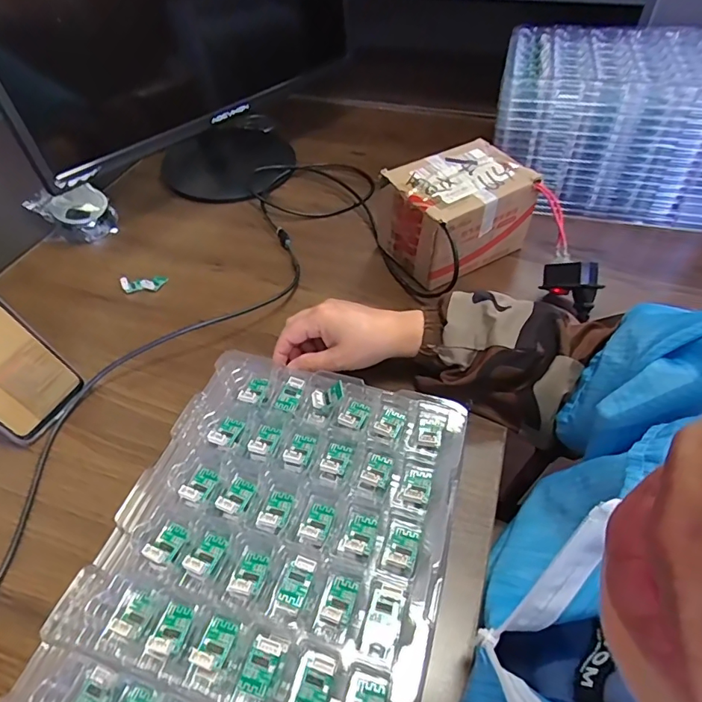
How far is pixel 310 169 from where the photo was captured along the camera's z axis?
690mm

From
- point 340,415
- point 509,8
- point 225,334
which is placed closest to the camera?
point 340,415

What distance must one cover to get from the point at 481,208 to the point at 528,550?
32.5 cm

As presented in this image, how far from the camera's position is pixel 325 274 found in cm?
56.1

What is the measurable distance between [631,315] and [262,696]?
0.357 meters

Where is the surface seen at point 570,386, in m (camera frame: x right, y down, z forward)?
(0.174, 0.028, 0.378)

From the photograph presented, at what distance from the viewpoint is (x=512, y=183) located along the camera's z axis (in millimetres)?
502

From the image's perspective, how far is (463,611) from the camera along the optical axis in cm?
32.1

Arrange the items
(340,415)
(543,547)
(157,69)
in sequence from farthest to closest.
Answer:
(157,69) > (340,415) > (543,547)

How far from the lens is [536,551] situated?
298 millimetres

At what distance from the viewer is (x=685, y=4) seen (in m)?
0.492

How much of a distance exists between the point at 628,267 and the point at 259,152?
1.762 feet

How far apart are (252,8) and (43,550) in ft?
3.727

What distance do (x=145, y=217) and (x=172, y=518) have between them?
46.2 cm

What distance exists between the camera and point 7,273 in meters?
0.560

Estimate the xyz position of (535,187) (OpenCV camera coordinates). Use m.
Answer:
(0.196, -0.173, 0.508)

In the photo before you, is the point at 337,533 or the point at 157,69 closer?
the point at 337,533

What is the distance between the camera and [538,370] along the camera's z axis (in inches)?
15.44

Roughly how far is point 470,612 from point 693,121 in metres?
0.524

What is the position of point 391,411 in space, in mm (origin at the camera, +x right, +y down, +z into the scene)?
(33, 48, 384)

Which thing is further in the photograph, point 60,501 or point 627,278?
point 627,278

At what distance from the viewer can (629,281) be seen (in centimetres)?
52.5

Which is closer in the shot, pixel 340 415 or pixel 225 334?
pixel 340 415
